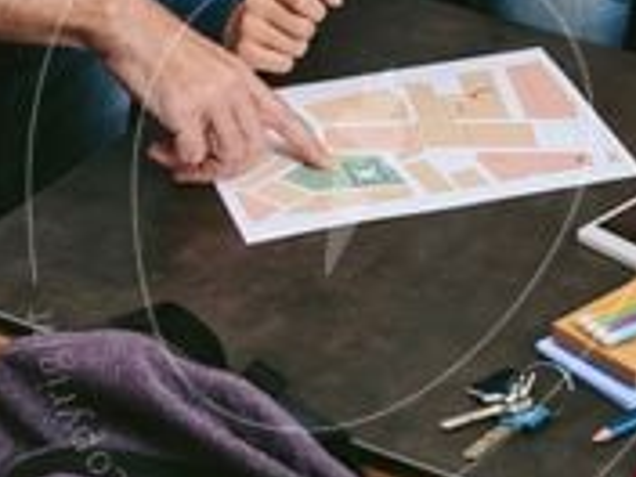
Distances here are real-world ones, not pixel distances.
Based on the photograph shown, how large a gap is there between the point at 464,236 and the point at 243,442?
0.25 m

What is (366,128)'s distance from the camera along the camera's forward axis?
155 cm

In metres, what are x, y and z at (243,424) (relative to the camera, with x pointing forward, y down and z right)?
(1.25, 0.09, -0.04)

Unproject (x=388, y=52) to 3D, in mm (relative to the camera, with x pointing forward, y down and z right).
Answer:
(1655, -120, 45)

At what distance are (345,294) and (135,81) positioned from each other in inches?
9.5

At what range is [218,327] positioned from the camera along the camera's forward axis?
135cm

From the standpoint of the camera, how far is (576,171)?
58.7 inches

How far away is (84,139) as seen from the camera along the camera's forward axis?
6.16ft

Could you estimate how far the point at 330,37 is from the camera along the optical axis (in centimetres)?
167

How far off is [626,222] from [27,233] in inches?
13.3

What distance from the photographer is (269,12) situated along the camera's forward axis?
1612mm

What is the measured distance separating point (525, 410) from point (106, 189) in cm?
35

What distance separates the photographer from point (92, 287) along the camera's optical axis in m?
1.40

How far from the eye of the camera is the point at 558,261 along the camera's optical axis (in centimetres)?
140

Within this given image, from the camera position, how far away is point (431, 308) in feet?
4.46

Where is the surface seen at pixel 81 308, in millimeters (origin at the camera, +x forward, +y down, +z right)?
(1381, 38, -127)

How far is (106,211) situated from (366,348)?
0.22 m
